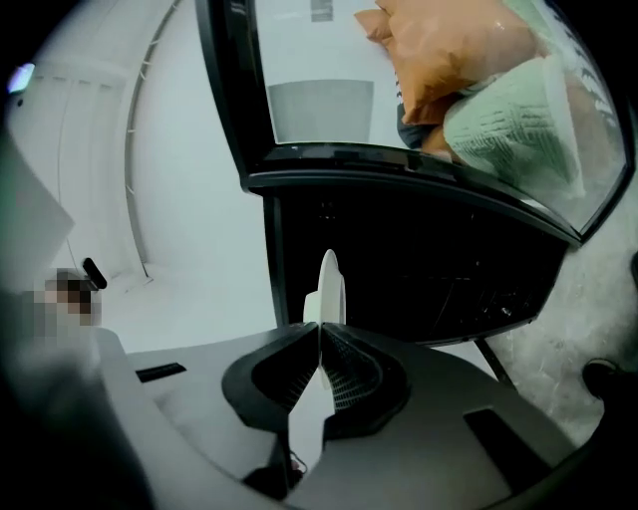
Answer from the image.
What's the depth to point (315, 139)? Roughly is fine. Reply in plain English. The depth of point (315, 139) is 14 cm.
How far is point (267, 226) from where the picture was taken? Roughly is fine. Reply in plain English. As far as I can tell, point (267, 226) is 25 cm from the camera.
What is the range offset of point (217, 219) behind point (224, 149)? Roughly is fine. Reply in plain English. The depth of point (217, 219) exceeds that of point (224, 149) by 15 cm.
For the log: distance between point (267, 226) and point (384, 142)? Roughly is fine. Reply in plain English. The distance separating point (267, 226) and point (384, 142) is roughly 21 cm.
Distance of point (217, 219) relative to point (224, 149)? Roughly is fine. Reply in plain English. From point (224, 149) to point (217, 219) it is 41 cm.
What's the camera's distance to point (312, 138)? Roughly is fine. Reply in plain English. The distance between the lens and point (312, 138) is 14 cm.
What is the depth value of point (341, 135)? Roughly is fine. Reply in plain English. In this image, the depth of point (341, 135) is roughly 14 cm.
